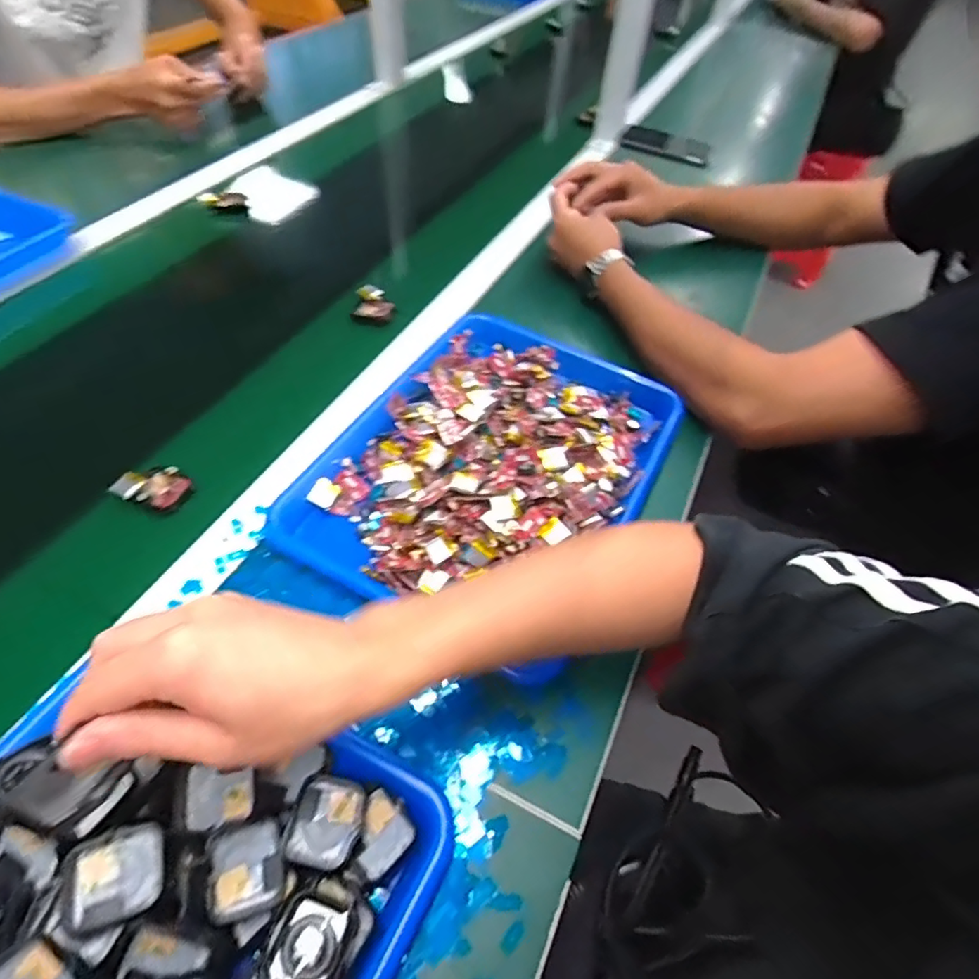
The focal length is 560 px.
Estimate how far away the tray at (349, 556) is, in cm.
47.8
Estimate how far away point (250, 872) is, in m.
0.291
